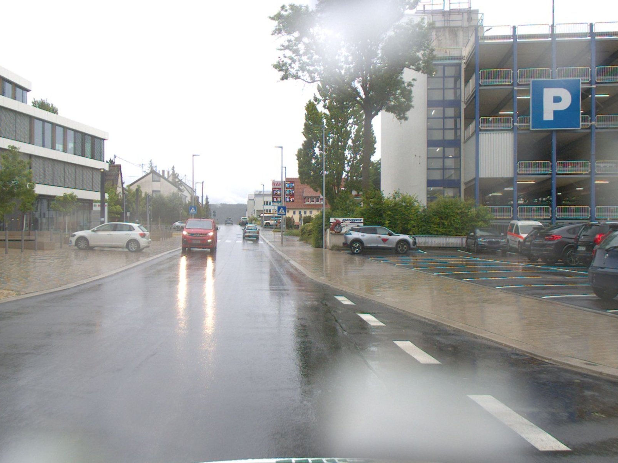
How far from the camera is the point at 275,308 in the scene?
5276cm

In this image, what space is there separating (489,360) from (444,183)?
1702 inches

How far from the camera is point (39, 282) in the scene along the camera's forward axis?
588 inches

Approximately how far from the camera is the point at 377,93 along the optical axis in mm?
40804

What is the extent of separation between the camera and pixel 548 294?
1383 centimetres

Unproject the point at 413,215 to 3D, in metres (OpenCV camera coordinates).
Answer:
(6.90, -0.97, 41.23)

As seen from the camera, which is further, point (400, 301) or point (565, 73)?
point (400, 301)

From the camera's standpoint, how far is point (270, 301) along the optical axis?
173ft

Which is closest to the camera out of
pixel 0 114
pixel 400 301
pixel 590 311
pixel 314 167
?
pixel 590 311

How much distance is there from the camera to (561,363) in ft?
24.9

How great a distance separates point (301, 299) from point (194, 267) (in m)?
18.2

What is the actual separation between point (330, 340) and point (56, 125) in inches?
2981

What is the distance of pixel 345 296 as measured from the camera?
14353 mm

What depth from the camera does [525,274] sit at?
18.2m

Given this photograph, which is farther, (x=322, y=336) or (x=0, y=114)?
(x=0, y=114)

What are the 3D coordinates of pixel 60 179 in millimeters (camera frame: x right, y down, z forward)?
(-31070, -6224, 77299)

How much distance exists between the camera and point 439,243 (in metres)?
41.0

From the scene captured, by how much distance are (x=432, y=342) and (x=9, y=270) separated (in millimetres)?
13572

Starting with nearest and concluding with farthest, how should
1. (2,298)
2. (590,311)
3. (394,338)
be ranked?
(394,338), (590,311), (2,298)

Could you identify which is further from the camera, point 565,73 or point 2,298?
point 2,298

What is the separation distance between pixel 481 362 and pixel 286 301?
151 feet

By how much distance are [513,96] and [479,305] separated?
35.0m

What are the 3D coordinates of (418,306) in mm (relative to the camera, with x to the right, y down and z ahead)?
(2210, 1450, 12715)
